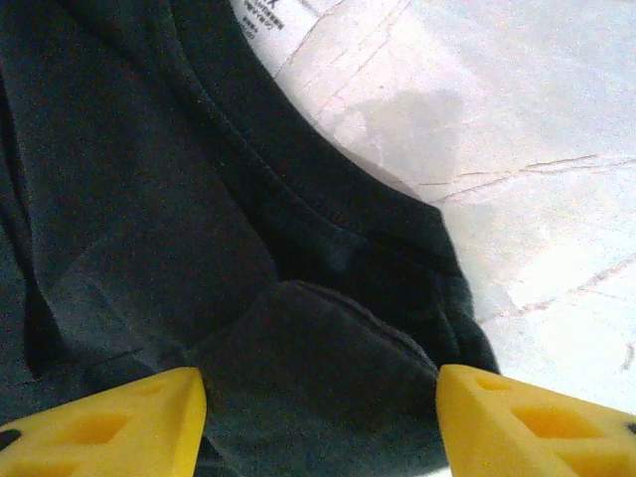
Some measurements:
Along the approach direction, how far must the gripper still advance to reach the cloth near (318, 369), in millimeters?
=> 6 mm
